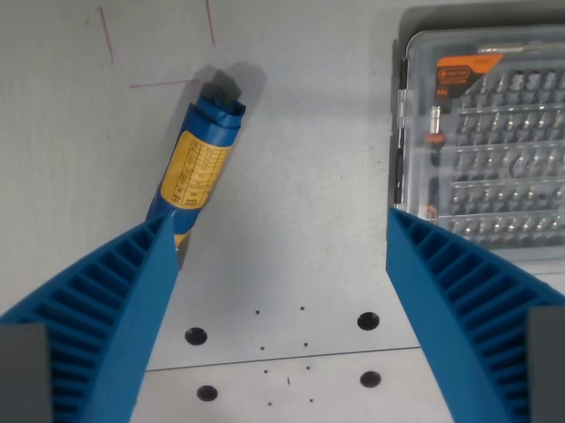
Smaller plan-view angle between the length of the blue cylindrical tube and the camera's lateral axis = 65°
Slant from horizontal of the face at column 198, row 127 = 37°
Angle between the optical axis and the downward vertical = 26°
